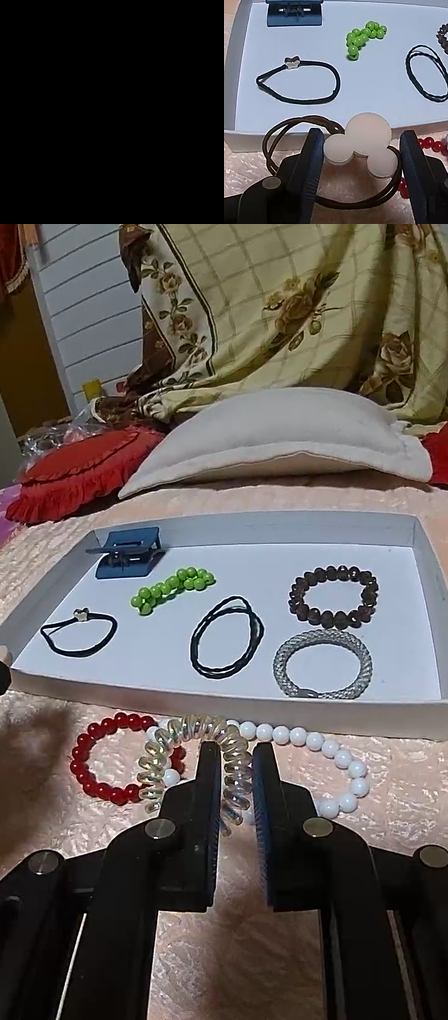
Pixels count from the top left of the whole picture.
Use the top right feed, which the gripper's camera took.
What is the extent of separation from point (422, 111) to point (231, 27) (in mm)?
189

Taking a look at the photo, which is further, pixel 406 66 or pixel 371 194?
pixel 406 66

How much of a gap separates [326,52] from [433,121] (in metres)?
0.12

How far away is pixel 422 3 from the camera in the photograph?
0.32 m

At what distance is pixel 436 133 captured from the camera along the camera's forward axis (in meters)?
0.20

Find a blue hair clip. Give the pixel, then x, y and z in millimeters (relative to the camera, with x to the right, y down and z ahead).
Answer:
(294, 10), at (-47, -107, 252)

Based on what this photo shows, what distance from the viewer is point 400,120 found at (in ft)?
0.69

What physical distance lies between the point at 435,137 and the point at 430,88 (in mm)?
57

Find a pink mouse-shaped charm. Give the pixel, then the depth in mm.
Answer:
(362, 142), 128 mm

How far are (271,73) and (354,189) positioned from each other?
0.401 ft

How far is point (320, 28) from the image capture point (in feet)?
0.87

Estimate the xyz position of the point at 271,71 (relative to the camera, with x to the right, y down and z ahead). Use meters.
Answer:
(-0.058, -0.035, 0.218)

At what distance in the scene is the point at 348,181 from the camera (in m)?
0.17

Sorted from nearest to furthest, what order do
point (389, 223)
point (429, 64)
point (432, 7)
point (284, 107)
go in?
point (389, 223) < point (284, 107) < point (429, 64) < point (432, 7)

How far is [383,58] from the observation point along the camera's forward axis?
0.25m

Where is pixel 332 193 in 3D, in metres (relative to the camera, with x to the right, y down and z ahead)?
(-0.003, 0.057, 0.171)

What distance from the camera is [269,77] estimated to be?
8.58 inches

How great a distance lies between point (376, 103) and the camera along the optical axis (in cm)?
21.6

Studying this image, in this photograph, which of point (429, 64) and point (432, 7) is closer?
point (429, 64)
